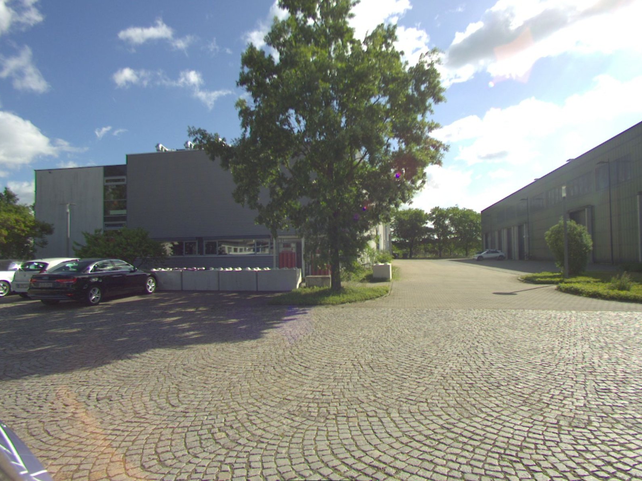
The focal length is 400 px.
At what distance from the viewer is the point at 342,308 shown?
1105cm

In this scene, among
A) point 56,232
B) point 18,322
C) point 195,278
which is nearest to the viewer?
point 18,322

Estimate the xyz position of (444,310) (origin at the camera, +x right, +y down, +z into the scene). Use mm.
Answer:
(3108, 1715, 10037)

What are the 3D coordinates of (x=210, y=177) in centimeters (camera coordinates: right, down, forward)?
(-783, -431, 2826)

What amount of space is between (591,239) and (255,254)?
19611 mm

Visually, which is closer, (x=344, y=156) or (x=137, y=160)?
(x=344, y=156)

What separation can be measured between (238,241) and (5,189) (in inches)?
2482

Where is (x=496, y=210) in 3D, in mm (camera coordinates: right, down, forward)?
(32295, -5383, 73563)

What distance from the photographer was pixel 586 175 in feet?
122

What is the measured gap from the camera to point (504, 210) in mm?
67557

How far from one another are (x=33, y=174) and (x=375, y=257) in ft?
98.5

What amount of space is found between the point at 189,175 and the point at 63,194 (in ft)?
34.8

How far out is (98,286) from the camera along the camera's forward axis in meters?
13.0

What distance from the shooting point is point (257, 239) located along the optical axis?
90.2 feet

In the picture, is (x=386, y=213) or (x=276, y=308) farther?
(x=386, y=213)

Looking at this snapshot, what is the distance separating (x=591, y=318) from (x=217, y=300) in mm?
10509

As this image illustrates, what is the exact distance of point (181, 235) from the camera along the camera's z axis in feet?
93.7

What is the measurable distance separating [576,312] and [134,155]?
2929cm

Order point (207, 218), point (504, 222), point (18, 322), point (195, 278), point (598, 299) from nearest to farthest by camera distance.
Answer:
1. point (18, 322)
2. point (598, 299)
3. point (195, 278)
4. point (207, 218)
5. point (504, 222)

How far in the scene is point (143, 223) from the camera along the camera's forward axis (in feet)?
95.6

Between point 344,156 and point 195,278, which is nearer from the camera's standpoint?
point 344,156

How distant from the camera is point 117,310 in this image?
11.6 m

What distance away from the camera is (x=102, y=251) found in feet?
73.5
